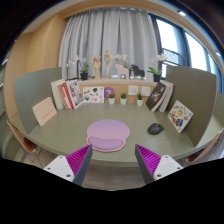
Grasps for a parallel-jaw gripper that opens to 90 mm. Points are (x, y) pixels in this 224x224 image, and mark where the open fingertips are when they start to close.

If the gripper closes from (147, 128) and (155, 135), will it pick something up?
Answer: Yes

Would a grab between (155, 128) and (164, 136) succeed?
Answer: No

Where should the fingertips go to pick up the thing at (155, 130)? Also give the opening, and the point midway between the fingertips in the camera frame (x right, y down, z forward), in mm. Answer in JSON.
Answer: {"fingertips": [[148, 127], [159, 134]], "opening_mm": 85, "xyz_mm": [226, 104, 433]}

